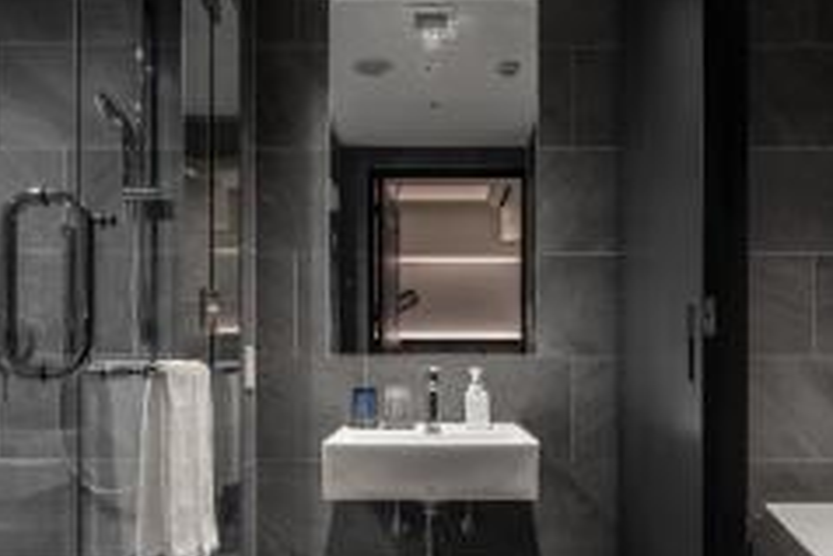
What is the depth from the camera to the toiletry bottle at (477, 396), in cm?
305.9
